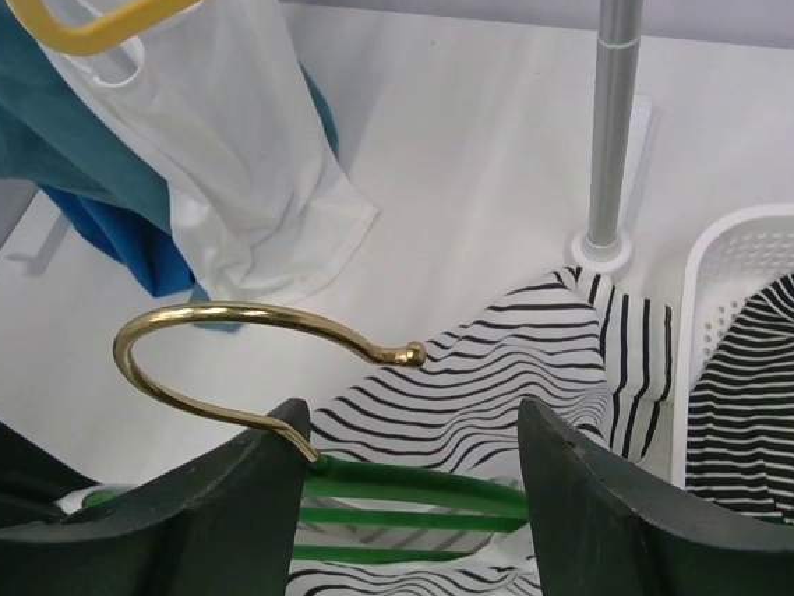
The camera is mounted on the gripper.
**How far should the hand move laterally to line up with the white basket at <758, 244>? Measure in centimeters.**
Right by 28.1 cm.

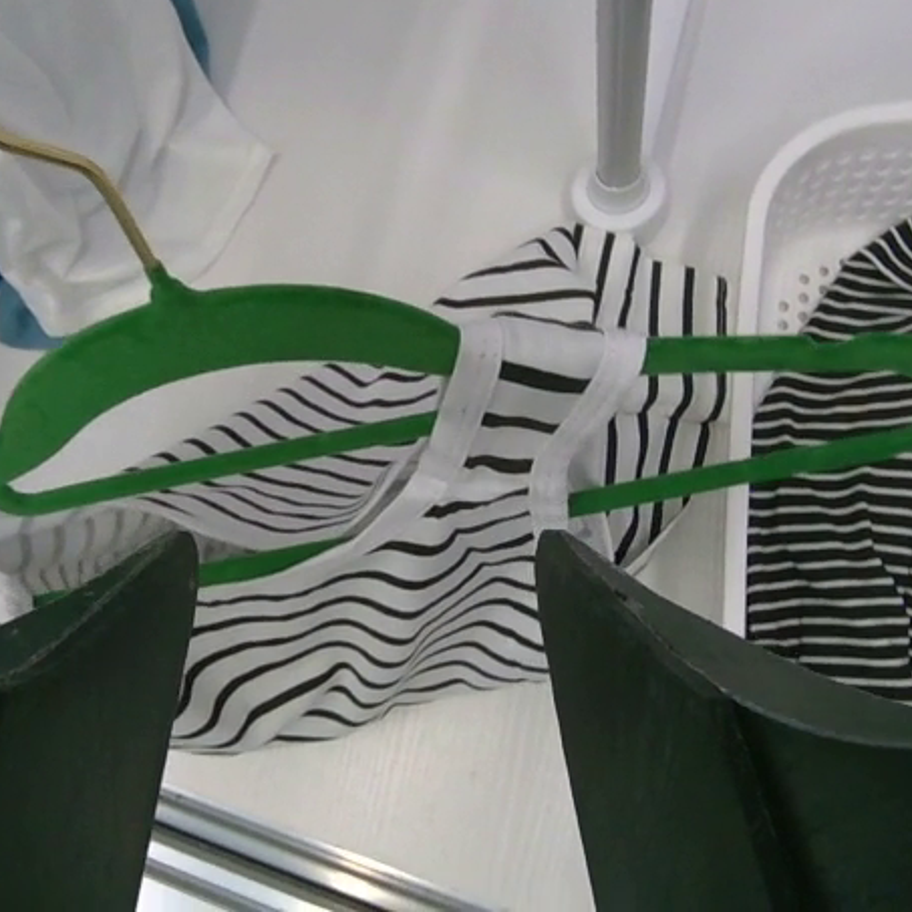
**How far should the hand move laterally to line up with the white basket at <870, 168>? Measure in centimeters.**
Right by 26.3 cm.

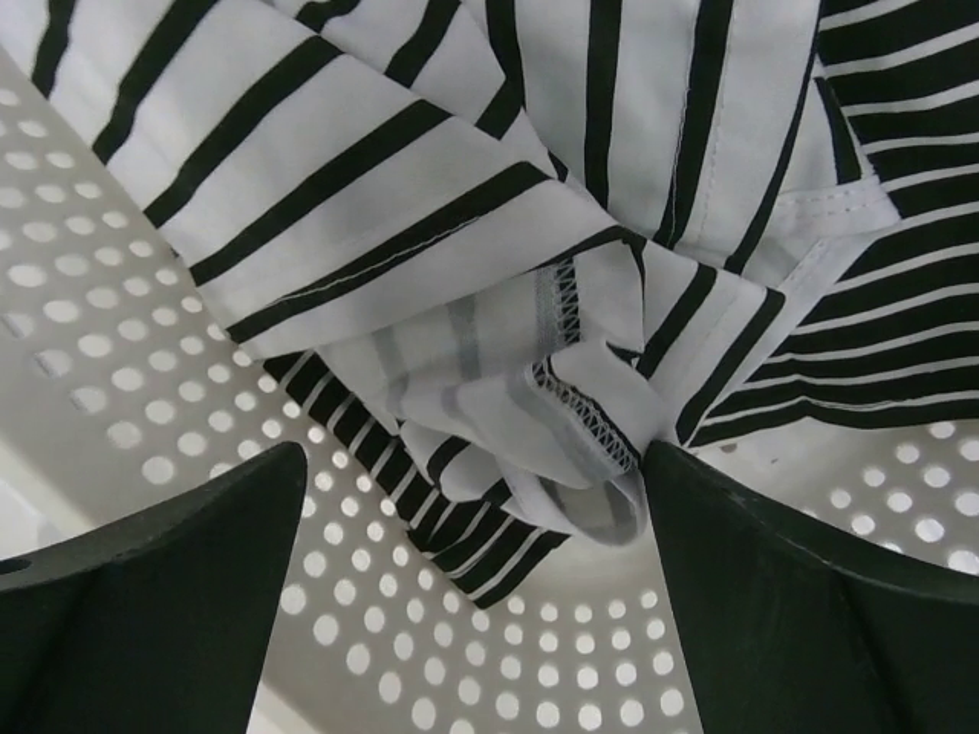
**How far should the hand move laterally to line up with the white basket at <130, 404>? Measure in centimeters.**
Left by 8.7 cm.

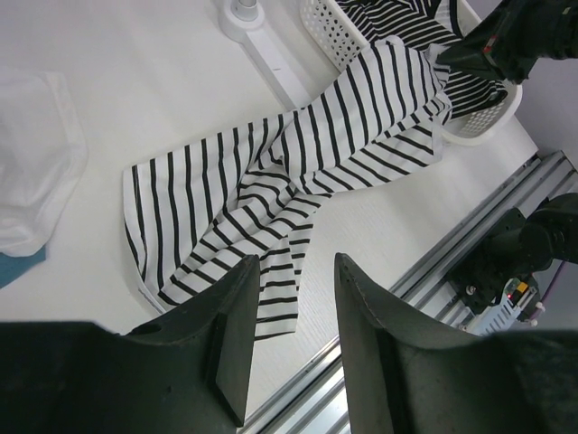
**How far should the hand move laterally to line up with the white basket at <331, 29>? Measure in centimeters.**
Right by 4.6 cm.

